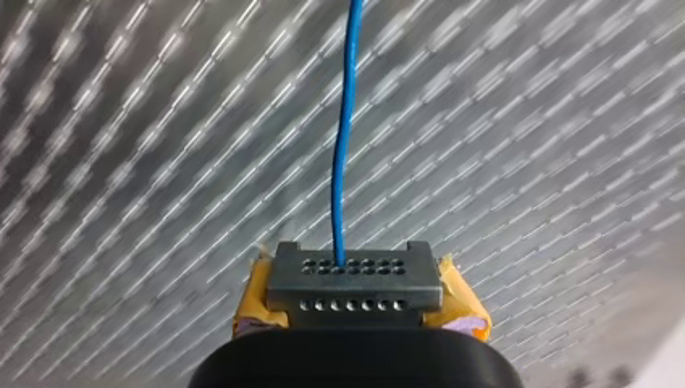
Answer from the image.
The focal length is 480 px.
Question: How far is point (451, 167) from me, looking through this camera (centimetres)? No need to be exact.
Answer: Looks like 22 cm.

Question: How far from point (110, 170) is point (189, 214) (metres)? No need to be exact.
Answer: 0.04 m

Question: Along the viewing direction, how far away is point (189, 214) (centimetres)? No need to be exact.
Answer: Estimated at 24 cm.

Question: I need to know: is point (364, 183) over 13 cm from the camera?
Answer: yep

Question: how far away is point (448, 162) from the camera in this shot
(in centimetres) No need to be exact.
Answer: Depth: 22 cm.

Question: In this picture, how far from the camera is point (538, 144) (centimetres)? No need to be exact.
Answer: Its depth is about 21 cm.

